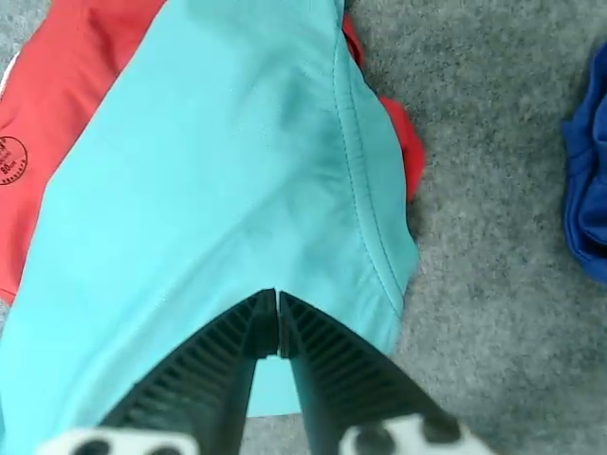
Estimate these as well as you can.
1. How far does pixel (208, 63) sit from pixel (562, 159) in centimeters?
18.2 centimetres
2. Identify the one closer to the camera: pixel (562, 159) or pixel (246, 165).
Pixel (246, 165)
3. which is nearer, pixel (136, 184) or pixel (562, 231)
Pixel (136, 184)
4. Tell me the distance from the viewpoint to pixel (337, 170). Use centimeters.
17.9 centimetres
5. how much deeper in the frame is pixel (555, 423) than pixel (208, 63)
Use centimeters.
7.8 centimetres
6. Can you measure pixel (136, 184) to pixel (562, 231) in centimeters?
21.5 centimetres
